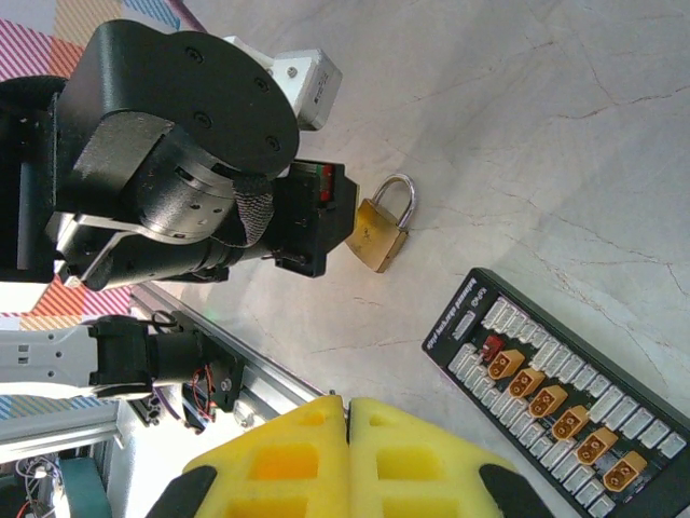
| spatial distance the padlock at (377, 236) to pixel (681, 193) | 7.2 inches |
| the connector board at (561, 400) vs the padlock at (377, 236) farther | the padlock |
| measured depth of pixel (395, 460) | 2.8 inches |
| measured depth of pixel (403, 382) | 12.3 inches |
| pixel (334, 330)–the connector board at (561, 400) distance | 7.7 inches |
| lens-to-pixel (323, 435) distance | 2.9 inches |
